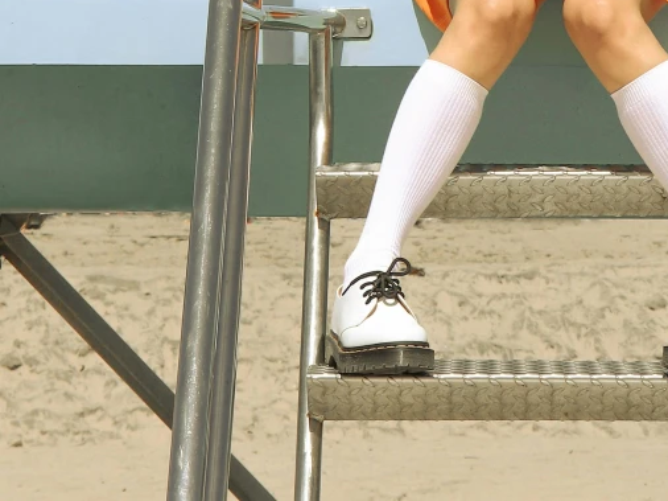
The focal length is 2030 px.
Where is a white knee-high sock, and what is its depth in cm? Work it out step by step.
Pixel: (416, 160)
Edges: (350, 279), (458, 73)
Size in the image = √((458 − 350)² + (279 − 73)²) = 233 px
Physical size ≈ 32.6 cm
Distance from the camera = focal length × physical size / size in the image = 2030 × 32.6 / 233 = 284.0 cm
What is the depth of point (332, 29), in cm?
304.6
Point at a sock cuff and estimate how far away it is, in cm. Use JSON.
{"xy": [650, 83], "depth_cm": 286.1}
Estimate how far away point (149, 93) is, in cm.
317.8
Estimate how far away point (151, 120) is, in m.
3.296
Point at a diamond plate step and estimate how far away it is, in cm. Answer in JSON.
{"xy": [556, 395], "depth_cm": 267.3}
